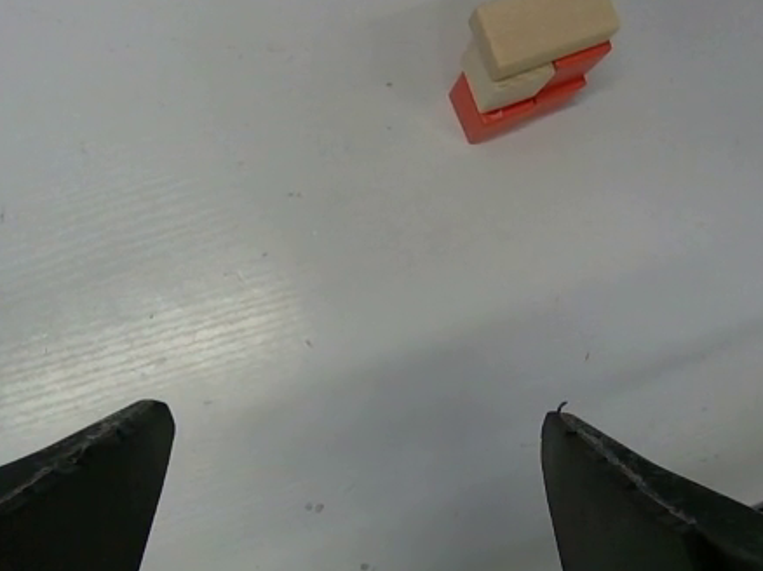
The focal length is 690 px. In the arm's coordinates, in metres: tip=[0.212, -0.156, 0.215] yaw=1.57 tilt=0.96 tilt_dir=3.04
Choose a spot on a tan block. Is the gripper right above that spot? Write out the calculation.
Tan block: at (556, 18)
Spot straight below the gripper: (313, 404)
Gap right in the image ≈ 0.099 m
Gap up in the image ≈ 0.167 m
Image right, in the arm's axes = (cos(yaw), sin(yaw)) = (cos(1.57), sin(1.57)) = (0.001, 1.000)
Image up, in the arm's axes = (-sin(yaw), cos(yaw)) = (-1.000, 0.001)
Move = gap right · image right + gap up · image up = 0.099 · (0.001, 1.000) + 0.167 · (-1.000, 0.001) = (-0.167, 0.099) m
Target = tip + move = (0.212, -0.156) + (-0.167, 0.099) = (0.045, -0.057) m
Distance to move = √((-0.167)² + 0.099²) = 0.194 m
Lined up (within 0.02 m)? 0.194 ≥ 0.02, so no
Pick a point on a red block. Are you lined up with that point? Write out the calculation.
Red block: at (481, 126)
Spot straight below the gripper: (313, 404)
Gap right in the image ≈ 0.081 m
Gap up in the image ≈ 0.138 m
Image right, in the arm's axes = (cos(yaw), sin(yaw)) = (cos(1.57), sin(1.57)) = (0.001, 1.000)
Image up, in the arm's axes = (-sin(yaw), cos(yaw)) = (-1.000, 0.001)
Move = gap right · image right + gap up · image up = 0.081 · (0.001, 1.000) + 0.138 · (-1.000, 0.001) = (-0.138, 0.081) m
Target = tip + move = (0.212, -0.156) + (-0.138, 0.081) = (0.074, -0.075) m
Distance to move = √((-0.138)² + 0.081²) = 0.160 m
Lined up (within 0.02 m)? 0.160 ≥ 0.02, so no
